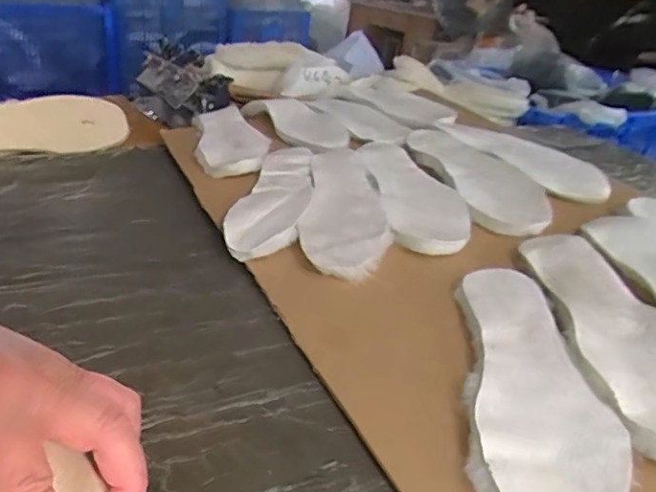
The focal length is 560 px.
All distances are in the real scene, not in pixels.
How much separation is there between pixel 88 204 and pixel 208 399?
383 millimetres

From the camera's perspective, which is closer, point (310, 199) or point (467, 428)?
point (467, 428)

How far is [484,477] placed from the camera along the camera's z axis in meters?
0.361

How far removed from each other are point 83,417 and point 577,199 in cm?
63.8

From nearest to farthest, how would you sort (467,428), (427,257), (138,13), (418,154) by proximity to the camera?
(467,428)
(427,257)
(418,154)
(138,13)

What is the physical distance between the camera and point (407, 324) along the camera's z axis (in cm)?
49.9

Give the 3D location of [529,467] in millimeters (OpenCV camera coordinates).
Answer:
(127, 141, 364)

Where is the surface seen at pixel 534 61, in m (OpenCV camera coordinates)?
(0.563, -0.505, 1.574)

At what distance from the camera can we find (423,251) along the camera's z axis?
1.945ft

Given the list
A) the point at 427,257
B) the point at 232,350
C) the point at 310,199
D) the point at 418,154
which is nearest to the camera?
the point at 232,350

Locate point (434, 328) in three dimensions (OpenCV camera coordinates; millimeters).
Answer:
(93, 73, 496)

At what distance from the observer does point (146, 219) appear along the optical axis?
26.41 inches

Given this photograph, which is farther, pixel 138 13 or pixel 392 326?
pixel 138 13

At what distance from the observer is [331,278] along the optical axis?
1.831 ft

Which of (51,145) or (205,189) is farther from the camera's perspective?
(51,145)

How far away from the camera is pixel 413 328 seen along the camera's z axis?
0.495 m

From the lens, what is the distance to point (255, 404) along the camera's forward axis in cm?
42.1

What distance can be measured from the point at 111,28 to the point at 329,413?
259.7 centimetres

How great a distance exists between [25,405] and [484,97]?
3.846 ft

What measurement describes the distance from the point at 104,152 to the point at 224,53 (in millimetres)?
423

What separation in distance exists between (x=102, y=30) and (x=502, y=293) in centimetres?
254.3

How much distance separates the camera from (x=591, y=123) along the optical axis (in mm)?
1273

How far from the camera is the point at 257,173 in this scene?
2.391ft
